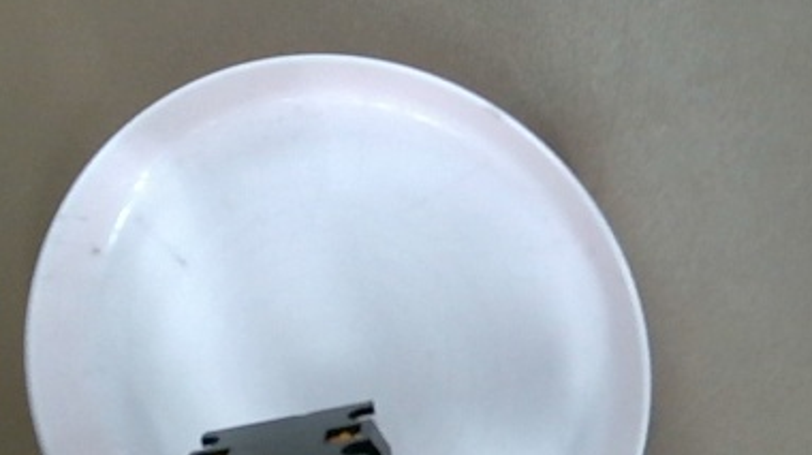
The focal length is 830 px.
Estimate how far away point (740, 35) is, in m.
0.221
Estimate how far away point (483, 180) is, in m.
0.232
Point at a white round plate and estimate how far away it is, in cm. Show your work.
Position in the image: (315, 231)
Edges: (29, 312), (648, 355)
Apparent span = sqrt((648 - 29)^2 + (355 - 312)^2) = 620 px
Real span: about 18.7 cm
Depth = focal length * real span / apparent span = 830 * 18.7 / 620 = 25.0 cm
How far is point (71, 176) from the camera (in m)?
0.264
